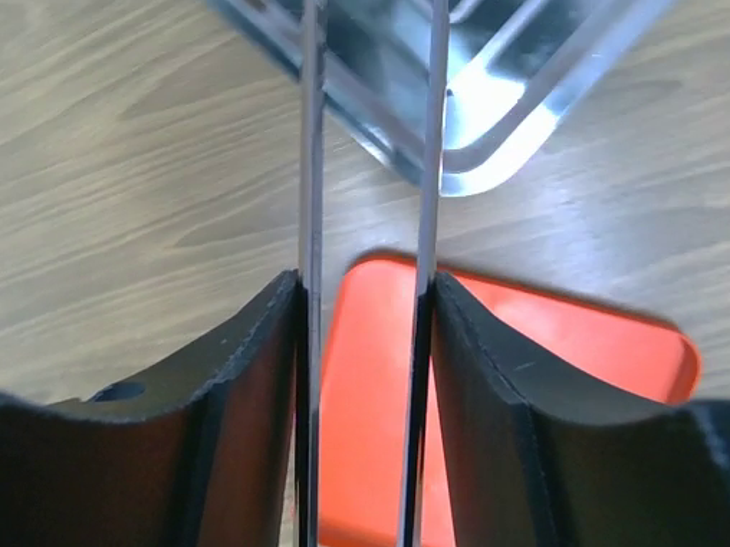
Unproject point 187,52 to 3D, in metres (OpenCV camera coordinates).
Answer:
(-0.091, -0.114, 0.284)

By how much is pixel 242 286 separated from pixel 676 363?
230 mm

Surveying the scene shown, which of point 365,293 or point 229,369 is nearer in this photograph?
point 229,369

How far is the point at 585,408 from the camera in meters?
0.067

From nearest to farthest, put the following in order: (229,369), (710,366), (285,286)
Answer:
(229,369)
(285,286)
(710,366)

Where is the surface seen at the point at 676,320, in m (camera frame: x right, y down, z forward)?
(0.159, 0.024, 0.286)

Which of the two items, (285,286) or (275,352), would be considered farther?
(285,286)

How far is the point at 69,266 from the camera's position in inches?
12.51

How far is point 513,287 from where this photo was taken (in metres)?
0.288

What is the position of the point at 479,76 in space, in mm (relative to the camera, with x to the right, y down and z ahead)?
(55, -95, 267)

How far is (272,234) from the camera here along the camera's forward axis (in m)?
0.300

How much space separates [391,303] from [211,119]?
13.4cm

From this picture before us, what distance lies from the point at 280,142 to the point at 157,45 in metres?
0.082

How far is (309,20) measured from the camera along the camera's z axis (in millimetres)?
270

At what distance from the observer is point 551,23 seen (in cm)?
25.9

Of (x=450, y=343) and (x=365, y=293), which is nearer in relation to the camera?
(x=450, y=343)

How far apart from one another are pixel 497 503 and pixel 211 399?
40 mm

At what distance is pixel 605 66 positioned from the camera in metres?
0.259

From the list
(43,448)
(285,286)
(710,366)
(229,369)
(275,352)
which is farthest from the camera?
(710,366)

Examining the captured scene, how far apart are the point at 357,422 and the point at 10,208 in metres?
0.230

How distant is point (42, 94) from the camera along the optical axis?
0.976 ft

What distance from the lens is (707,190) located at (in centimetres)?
27.0

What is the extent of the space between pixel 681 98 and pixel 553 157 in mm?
64
